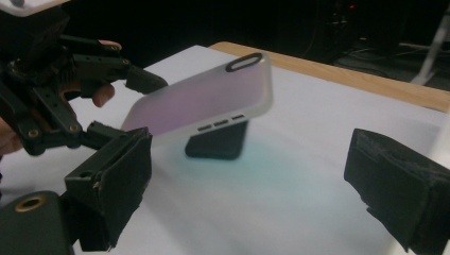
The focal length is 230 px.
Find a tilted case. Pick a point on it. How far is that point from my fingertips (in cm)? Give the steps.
Where the fingertips would meet: pixel (242, 140), depth: about 11.2 cm
Tilted case: pixel (205, 103), depth: about 17.3 cm
Forward = object depth - fingertip depth = 17.3 - 11.2 = 6.1 cm
Right of the fingertips: about -2.3 cm
Down from the fingertips: about -2.4 cm
Straight-line distance = sqrt(forward^2 + right^2 + down^2) = sqrt(6.1^2 + (-2.3)^2 + (-2.4)^2) = 6.9 cm
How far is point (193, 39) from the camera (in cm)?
140.4
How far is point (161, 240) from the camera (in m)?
0.230
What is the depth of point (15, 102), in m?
0.149
